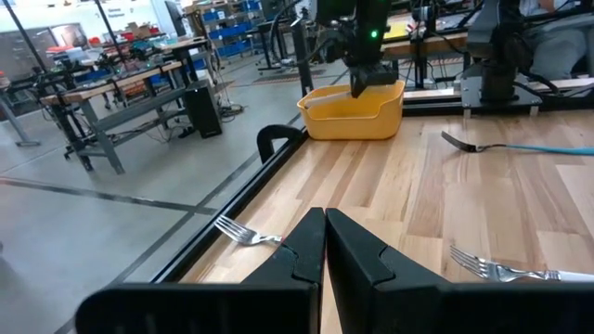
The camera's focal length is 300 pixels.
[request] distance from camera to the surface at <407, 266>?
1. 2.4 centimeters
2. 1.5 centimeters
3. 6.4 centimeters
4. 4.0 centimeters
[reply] 3
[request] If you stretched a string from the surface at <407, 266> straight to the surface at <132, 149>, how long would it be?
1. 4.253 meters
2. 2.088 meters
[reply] 1
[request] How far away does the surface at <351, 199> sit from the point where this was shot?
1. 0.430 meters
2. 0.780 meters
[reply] 1
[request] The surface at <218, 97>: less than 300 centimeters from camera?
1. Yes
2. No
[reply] 2
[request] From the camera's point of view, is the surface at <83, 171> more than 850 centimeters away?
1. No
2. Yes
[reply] 1
